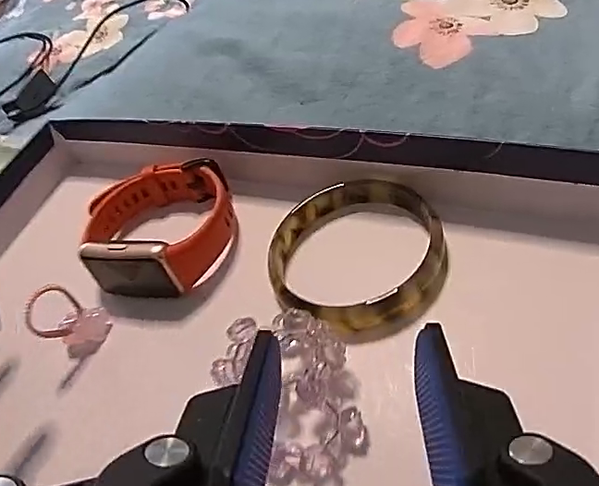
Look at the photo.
Please report the distance between the lens and pixel x=55, y=299.
a: 0.396 metres
b: 0.237 metres
c: 0.142 metres
d: 0.662 metres
b
Which is nearer in depth, pixel x=453, y=405 or pixel x=338, y=246?
a: pixel x=338, y=246
b: pixel x=453, y=405
b
Say the depth of pixel x=47, y=66.
a: 0.709 metres
b: 0.465 metres
c: 1.081 metres
d: 1.648 metres
a
If you measured straight from pixel x=281, y=296 to pixel x=453, y=405 with a ruler, what would you get?
a: 0.052 metres
b: 0.105 metres
b
What's the camera's distance to pixel x=291, y=89?
a: 0.833 metres
b: 0.419 metres
b
